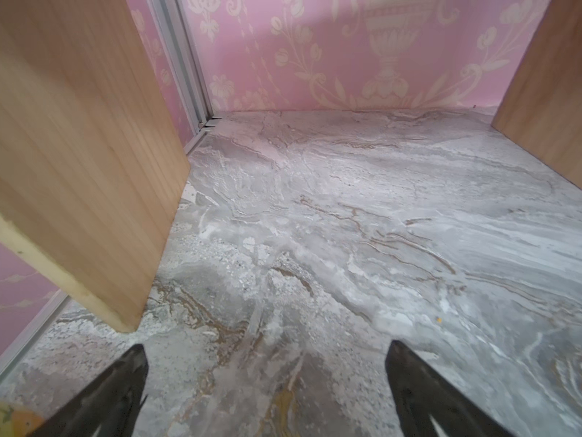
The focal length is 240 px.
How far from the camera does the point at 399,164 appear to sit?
0.914 feet

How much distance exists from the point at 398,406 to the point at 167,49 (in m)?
0.474

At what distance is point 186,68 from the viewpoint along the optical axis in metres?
0.388

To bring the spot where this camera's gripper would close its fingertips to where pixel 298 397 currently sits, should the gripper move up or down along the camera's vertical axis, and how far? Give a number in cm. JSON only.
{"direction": "down", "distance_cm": 4.5}

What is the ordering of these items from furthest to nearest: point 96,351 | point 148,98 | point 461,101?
1. point 461,101
2. point 148,98
3. point 96,351

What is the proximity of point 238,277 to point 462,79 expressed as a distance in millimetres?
398

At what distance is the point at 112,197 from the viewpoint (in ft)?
0.509

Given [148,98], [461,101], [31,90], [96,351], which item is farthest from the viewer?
[461,101]

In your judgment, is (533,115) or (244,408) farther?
(533,115)

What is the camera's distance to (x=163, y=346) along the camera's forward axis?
0.161 metres

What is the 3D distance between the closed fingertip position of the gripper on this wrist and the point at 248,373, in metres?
0.068

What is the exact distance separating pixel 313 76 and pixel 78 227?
366 mm

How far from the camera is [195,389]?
14.4cm

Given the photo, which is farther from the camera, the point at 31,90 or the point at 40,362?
the point at 40,362

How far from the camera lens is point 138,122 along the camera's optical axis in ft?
0.634

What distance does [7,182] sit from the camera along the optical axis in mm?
92

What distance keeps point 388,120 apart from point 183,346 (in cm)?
34.6

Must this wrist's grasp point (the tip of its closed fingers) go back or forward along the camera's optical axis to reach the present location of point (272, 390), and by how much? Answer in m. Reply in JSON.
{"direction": "forward", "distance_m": 0.047}

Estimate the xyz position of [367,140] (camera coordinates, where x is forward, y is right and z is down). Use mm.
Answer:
(319, 95, -93)

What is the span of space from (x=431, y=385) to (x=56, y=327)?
0.242 meters

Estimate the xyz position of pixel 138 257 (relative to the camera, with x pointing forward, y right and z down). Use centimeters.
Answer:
(17.8, -11.8, 2.8)

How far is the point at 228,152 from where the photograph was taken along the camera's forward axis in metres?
0.325

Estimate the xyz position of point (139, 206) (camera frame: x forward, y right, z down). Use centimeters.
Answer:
(18.5, -12.2, -0.9)

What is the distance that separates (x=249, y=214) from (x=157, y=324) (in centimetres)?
11.8

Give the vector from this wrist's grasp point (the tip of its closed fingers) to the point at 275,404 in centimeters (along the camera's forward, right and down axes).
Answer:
(4.3, 0.0, 4.8)

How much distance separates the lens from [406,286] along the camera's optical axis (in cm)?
18.3

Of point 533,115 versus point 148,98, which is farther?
point 533,115
